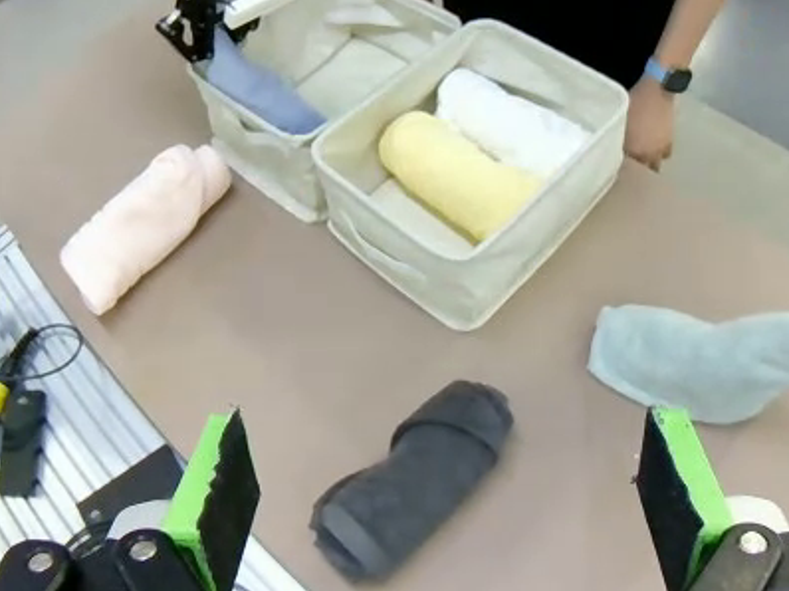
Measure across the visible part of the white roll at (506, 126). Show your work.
True span: about 7.4 cm
Endpoints: (492, 155), (521, 98)
Span in pixels = sqrt((521 - 492)^2 + (155 - 98)^2) = 64 px
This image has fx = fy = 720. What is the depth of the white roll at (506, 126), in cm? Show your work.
Distance = focal length * true span / span in pixels = 720 * 7.4 / 64 = 83.2 cm
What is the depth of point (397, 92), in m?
0.785
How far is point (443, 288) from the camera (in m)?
0.683
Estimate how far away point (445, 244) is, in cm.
78.7
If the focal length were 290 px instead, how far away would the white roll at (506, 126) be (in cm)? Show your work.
Distance = focal length * true span / span in pixels = 290 * 7.4 / 64 = 33.5 cm
